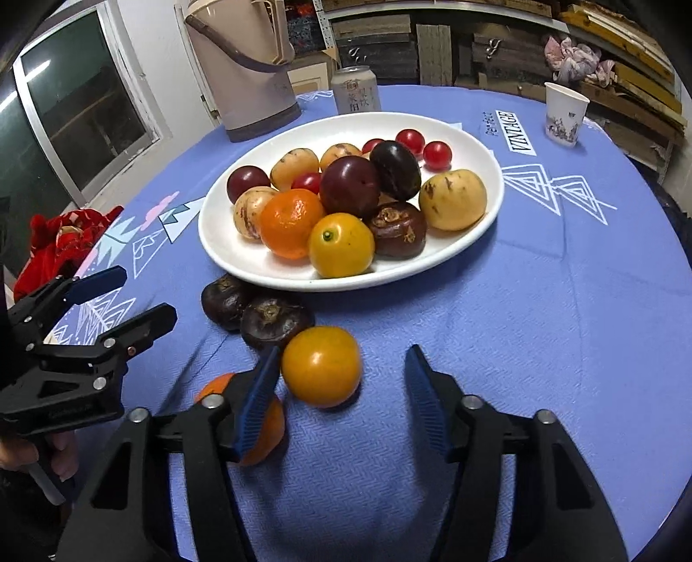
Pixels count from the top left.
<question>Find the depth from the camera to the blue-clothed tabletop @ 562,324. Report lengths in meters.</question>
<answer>It's 0.118 meters away.</answer>
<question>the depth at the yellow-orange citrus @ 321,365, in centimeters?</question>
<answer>Around 10.7 centimeters.</answer>
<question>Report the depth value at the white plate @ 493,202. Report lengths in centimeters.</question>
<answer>About 14.3 centimeters from the camera.</answer>
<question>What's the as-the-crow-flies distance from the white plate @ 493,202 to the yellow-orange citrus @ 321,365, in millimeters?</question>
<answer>They're about 140 millimeters apart.</answer>
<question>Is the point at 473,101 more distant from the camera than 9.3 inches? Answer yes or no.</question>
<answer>yes</answer>
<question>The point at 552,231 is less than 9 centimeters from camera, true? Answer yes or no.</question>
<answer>no</answer>
